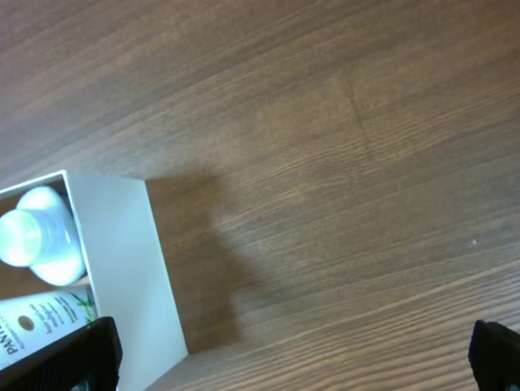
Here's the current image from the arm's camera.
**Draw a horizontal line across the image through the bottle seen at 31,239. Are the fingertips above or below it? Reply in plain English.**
The fingertips appear below the bottle seen at 31,239 in the image.

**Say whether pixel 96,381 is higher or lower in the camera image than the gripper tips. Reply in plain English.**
In the camera image, pixel 96,381 appears lower than the gripper tips.

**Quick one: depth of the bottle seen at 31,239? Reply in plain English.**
Somewhere near 25.6cm.

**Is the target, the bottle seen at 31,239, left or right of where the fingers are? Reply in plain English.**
For the bottle seen at 31,239, it's left.

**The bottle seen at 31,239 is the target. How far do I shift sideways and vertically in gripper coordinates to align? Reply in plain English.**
You'd move 19.5cm left and 5.9cm down.

